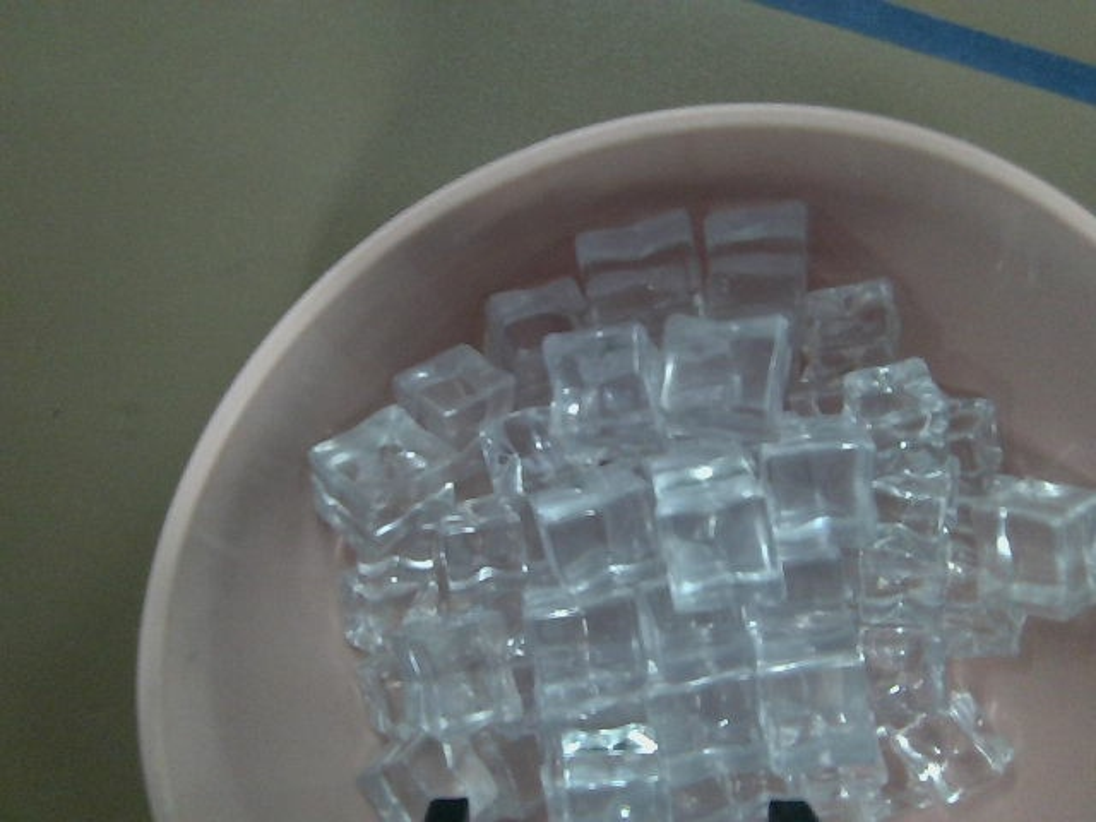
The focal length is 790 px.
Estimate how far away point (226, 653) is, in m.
0.15
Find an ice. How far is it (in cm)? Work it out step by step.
Location: (728, 367)
Endpoints: (665, 377), (786, 377)
Size in the image = 786 − 665 = 121 px
Actual size ≈ 2.6 cm
Depth = focal length × actual size / size in the image = 790 × 2.6 / 121 = 17.0 cm
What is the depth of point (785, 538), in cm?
17.2
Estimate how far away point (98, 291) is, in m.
0.21
